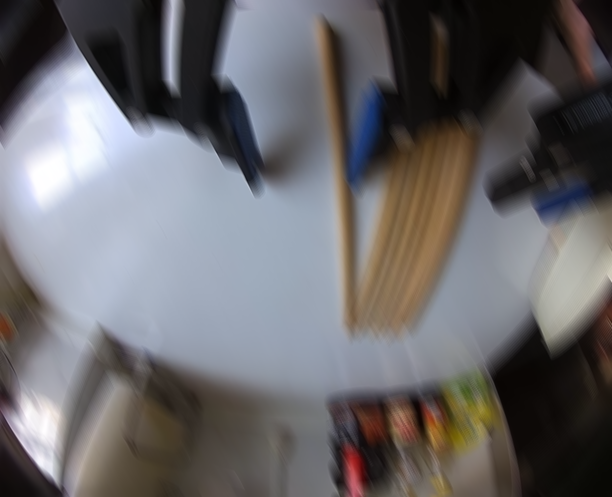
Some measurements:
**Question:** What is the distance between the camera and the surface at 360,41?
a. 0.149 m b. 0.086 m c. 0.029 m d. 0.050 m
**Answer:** b

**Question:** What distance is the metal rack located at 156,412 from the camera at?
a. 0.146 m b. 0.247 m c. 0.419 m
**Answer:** b

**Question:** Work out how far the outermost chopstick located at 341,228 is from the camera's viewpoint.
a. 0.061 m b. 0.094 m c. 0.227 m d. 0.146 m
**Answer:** d

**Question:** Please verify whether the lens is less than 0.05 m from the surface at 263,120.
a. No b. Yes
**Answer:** a

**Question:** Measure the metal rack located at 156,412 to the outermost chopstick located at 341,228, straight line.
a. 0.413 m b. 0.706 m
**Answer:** a

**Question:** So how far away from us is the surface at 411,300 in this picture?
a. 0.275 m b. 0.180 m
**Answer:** b

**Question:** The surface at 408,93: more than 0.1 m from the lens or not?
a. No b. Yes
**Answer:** a

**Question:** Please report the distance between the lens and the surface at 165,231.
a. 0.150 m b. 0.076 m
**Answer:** a

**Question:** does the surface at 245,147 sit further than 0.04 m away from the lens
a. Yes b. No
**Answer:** a

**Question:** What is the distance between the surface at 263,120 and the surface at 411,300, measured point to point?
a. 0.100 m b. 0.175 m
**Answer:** b

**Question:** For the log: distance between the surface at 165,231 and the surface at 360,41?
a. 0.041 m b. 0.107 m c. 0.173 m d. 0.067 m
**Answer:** c

